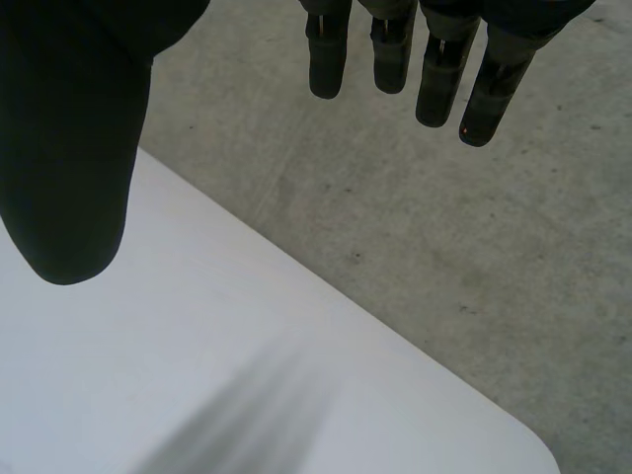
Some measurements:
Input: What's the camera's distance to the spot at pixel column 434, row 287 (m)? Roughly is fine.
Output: 0.67 m
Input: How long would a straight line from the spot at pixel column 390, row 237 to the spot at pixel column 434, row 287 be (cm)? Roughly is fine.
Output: 11 cm
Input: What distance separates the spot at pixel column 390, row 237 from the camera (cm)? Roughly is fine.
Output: 69 cm
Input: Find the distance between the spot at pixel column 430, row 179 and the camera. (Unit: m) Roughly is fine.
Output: 0.65 m
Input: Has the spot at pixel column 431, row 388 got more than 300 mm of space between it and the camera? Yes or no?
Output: Yes
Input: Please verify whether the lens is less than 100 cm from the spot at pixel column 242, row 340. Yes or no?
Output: Yes
